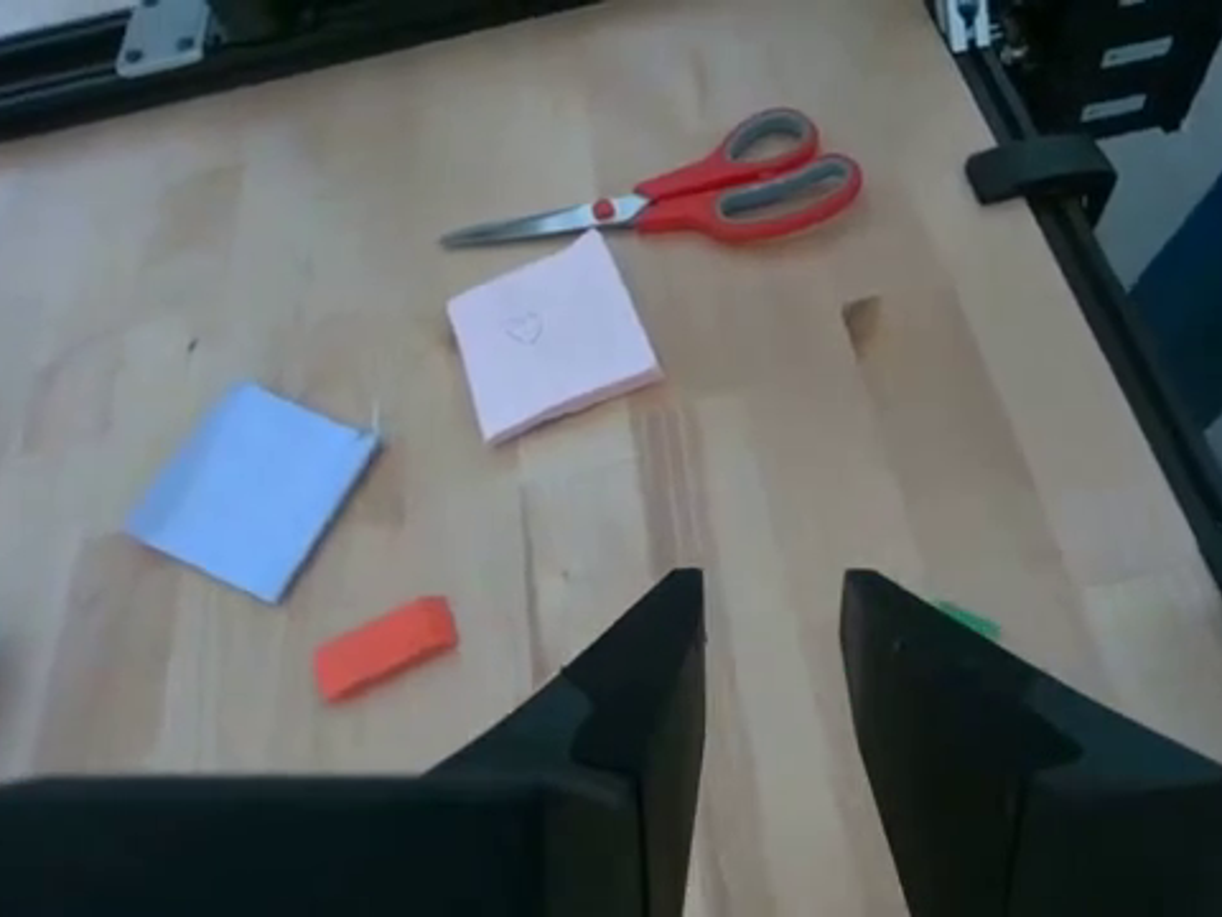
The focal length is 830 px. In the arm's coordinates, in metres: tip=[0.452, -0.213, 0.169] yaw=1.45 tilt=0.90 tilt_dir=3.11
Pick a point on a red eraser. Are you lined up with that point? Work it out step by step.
Red eraser: pixel (408, 635)
Going straight down, the gripper lands at: (796, 813)
Error right in the picture ≈ -0.134 m
Error up in the picture ≈ 0.060 m
Picture right, in the arm's axes = (cos(yaw), sin(yaw)) = (cos(1.45), sin(1.45)) = (0.121, 0.993)
Picture up, in the arm's axes = (-sin(yaw), cos(yaw)) = (-0.993, 0.121)
Move = error right × picture right + error up × picture up = -0.134 × (0.121, 0.993) + 0.060 × (-0.993, 0.121) = (-0.076, -0.126) m
Target = tip + move = (0.452, -0.213) + (-0.076, -0.126) = (0.376, -0.339) m
Length of the move = √((-0.076)² + (-0.126)²) = 0.147 m
Lined up (within 0.02 m)? 0.147 ≥ 0.02, so no
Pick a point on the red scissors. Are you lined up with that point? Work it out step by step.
Red scissors: pixel (737, 199)
Going straight down, the gripper lands at: (796, 813)
Error right in the picture ≈ -0.012 m
Error up in the picture ≈ 0.252 m
Picture right, in the arm's axes = (cos(yaw), sin(yaw)) = (cos(1.45), sin(1.45)) = (0.121, 0.993)
Picture up, in the arm's axes = (-sin(yaw), cos(yaw)) = (-0.993, 0.121)
Move = error right × picture right + error up × picture up = -0.012 × (0.121, 0.993) + 0.252 × (-0.993, 0.121) = (-0.252, 0.019) m
Target = tip + move = (0.452, -0.213) + (-0.252, 0.019) = (0.200, -0.194) m
Length of the move = √((-0.252)² + 0.019²) = 0.253 m
Lined up (within 0.02 m)? 0.253 ≥ 0.02, so no
